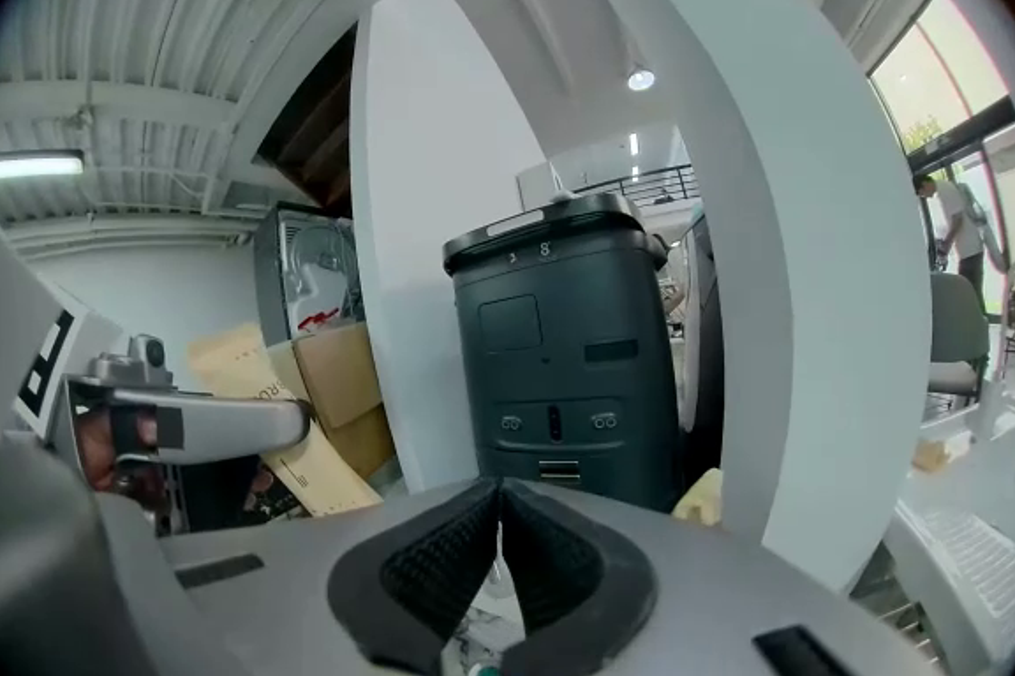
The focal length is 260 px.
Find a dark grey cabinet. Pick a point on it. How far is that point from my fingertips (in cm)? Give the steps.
Where the fingertips would meet: at (485, 471), depth ≈ 10.7 cm
Dark grey cabinet: at (557, 361), depth ≈ 58.9 cm
Forward = object depth − fingertip depth = 58.9 − 10.7 = 48.2 cm
Right of the fingertips ≈ 13.2 cm
Down from the fingertips ≈ -1.8 cm
Distance = √(forward² + right² + down²) = √(48.2² + 13.2² + (-1.8)²) = 50.0 cm
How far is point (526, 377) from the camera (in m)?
0.625
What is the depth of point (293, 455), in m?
0.118
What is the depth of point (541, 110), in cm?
398.9
